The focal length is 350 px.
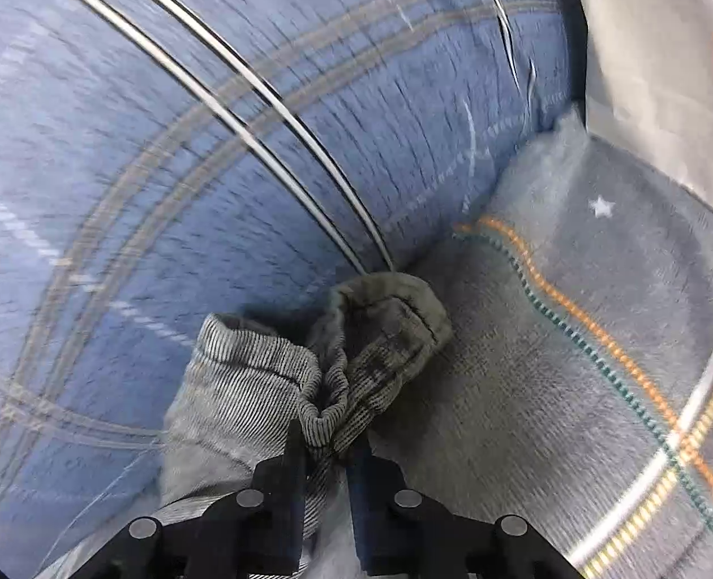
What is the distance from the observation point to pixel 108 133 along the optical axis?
73 millimetres

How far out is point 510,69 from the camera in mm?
130

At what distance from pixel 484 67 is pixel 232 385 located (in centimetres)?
16.2

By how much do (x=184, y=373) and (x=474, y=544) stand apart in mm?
117

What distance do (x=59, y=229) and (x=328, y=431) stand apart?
10.3cm

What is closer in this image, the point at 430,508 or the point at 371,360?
the point at 430,508

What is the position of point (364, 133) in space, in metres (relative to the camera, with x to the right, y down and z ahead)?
(0.004, -0.055, 0.113)

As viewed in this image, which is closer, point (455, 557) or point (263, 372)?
point (455, 557)

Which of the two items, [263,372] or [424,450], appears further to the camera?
[424,450]

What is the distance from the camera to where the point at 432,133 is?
12.7cm

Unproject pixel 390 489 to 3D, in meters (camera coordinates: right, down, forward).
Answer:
(0.010, 0.050, 0.077)

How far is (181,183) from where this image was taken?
0.298 feet

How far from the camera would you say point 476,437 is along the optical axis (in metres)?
0.118

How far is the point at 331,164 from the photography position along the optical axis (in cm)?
11.3

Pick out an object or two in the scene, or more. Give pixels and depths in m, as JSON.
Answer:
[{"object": "cuff", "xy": [372, 346], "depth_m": 0.121}]

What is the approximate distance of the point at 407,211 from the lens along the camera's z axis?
0.142 m

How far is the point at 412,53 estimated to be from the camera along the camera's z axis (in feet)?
0.346

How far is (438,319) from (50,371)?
0.151 meters
